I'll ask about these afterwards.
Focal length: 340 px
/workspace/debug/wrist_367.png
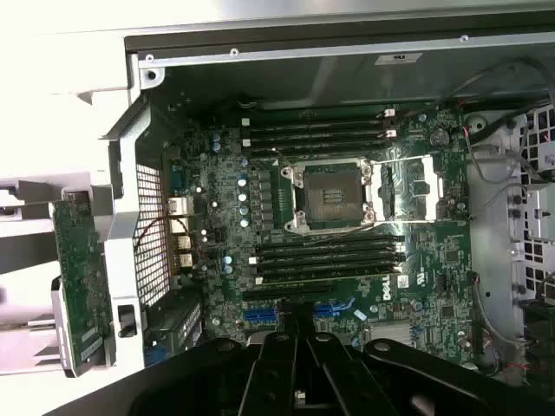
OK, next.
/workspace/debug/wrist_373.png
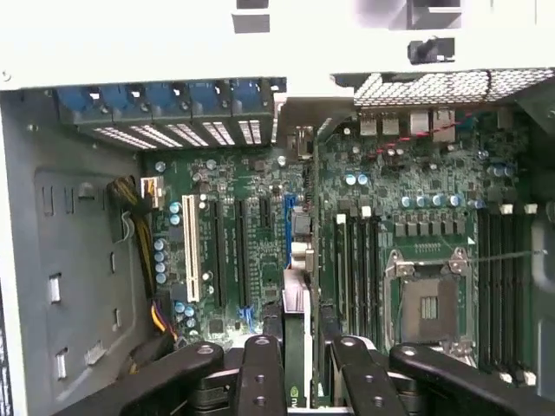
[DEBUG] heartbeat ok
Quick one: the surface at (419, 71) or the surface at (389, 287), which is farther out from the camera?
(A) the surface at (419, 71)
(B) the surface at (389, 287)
B
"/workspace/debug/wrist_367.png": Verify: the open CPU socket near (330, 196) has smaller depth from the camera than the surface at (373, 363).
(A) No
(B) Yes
A
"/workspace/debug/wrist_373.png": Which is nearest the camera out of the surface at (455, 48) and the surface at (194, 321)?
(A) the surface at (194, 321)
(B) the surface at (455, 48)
B
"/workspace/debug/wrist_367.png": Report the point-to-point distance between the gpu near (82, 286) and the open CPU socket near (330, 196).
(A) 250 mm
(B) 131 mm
A
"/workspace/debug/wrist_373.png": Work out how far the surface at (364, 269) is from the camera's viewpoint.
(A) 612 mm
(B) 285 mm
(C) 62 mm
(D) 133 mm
B
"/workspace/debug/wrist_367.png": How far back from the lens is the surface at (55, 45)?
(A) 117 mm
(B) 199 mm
B
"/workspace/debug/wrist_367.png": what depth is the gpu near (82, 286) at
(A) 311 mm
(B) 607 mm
A
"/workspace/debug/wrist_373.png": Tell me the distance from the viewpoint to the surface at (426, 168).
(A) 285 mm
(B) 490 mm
A
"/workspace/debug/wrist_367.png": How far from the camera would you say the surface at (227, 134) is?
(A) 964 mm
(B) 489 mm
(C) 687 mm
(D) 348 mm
D
